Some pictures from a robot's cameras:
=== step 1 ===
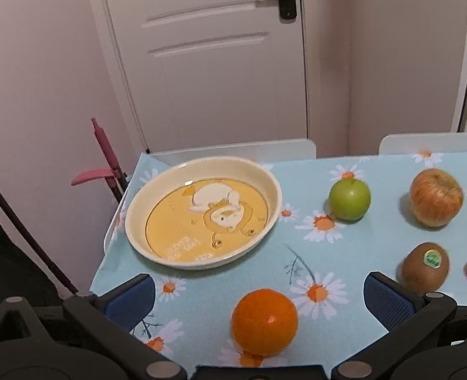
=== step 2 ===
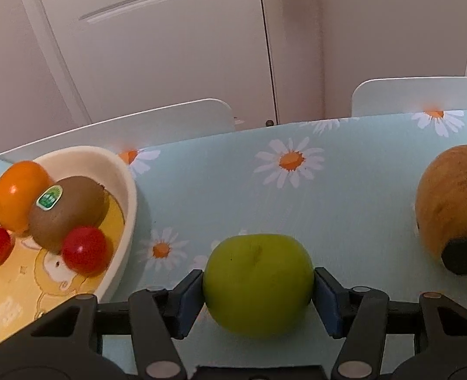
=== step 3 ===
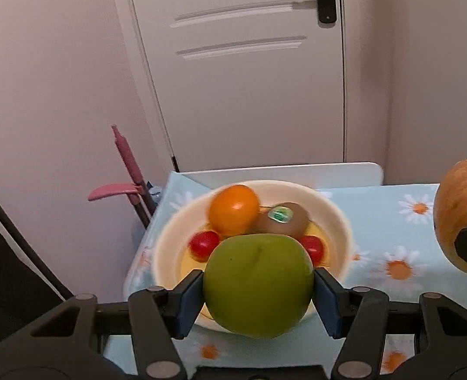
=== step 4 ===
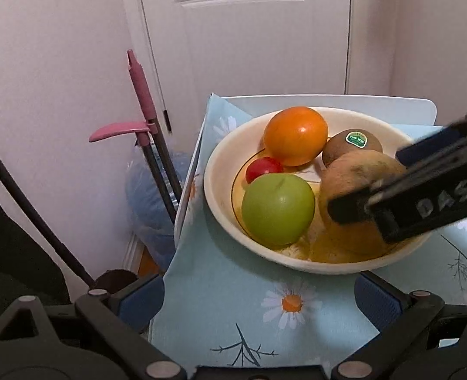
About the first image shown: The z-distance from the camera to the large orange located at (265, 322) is 10.1 inches.
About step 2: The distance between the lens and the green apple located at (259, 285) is 4.9 inches.
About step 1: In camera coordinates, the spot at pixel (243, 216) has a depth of 16.4 inches.
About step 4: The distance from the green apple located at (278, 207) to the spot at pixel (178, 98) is 47.6 inches.
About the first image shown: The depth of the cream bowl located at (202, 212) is 17.2 inches.
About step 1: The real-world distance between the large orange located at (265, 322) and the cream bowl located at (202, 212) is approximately 8.2 inches.
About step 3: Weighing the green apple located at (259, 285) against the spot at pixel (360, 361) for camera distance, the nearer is the spot at pixel (360, 361).
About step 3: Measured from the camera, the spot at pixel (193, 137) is 55.3 inches away.
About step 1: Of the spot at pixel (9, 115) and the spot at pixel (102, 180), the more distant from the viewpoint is the spot at pixel (102, 180).
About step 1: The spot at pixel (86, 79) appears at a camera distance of 43.4 inches.
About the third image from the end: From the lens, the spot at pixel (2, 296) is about 7.8 inches away.
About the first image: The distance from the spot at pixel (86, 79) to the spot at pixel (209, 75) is 19.9 inches.
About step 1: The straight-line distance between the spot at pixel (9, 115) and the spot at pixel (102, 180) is 21.5 inches.
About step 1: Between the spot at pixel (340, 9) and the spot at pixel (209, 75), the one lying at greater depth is the spot at pixel (209, 75).
